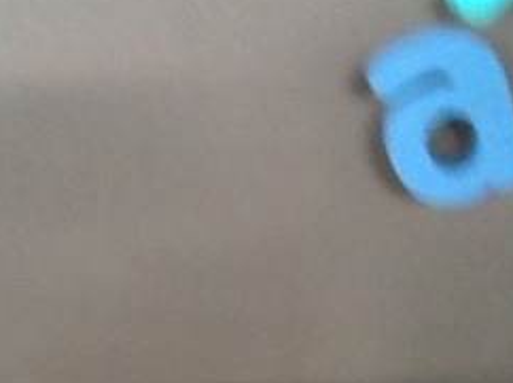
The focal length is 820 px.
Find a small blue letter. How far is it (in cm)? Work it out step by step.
Location: (439, 79)
Edge pixels: (424, 28), (470, 202)
Apparent span = sqrt((470 - 424)^2 + (202 - 28)^2) = 180 px
True span ≈ 3.5 cm
Depth = focal length * true span / apparent span = 820 * 3.5 / 180 = 15.9 cm
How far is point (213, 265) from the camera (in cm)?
18.0
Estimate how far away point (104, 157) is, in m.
0.17
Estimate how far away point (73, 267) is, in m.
0.18
